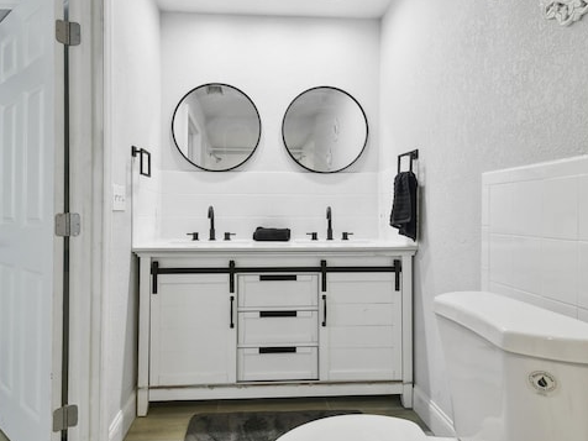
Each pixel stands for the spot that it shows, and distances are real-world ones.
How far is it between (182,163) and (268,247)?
3.26ft

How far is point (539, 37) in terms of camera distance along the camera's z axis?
1.32 metres

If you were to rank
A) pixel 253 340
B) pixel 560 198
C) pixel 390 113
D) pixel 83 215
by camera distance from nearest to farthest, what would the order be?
pixel 560 198, pixel 83 215, pixel 253 340, pixel 390 113

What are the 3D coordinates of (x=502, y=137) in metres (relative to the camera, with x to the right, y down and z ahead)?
(0.75, -0.30, 1.50)

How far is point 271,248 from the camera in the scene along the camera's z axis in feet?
7.01

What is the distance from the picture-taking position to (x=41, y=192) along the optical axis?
4.96ft

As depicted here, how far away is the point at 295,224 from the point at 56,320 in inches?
64.7

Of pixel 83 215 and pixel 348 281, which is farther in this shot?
pixel 348 281

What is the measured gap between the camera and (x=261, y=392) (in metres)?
2.15

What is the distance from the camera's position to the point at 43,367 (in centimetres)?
151

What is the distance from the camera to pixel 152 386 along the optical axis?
2.06 metres

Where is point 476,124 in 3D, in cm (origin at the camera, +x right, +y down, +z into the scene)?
(73, -39, 166)

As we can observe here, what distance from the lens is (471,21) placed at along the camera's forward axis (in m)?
1.69

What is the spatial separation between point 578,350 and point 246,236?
7.01ft

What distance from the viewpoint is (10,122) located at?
5.50 feet

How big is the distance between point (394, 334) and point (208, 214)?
138 centimetres

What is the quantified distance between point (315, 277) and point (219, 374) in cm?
74

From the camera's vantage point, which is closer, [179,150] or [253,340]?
[253,340]

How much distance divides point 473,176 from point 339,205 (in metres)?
1.24

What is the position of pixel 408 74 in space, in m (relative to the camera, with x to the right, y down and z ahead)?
(0.65, -0.84, 2.35)

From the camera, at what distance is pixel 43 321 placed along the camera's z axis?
152cm

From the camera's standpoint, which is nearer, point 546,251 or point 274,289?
point 546,251

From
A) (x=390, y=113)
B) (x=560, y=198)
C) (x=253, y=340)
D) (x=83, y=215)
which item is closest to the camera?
(x=560, y=198)
